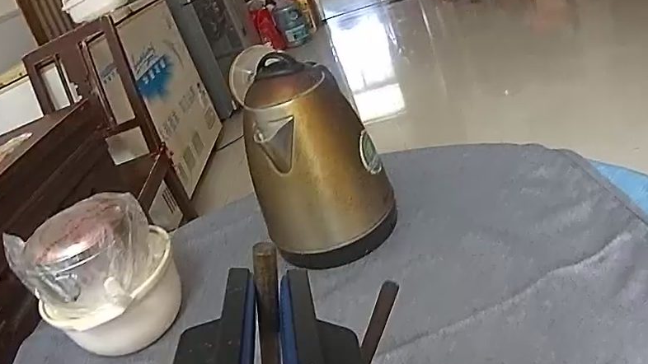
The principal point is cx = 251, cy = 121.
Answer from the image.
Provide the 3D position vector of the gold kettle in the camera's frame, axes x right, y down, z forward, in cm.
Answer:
6.5, 4.5, 52.8
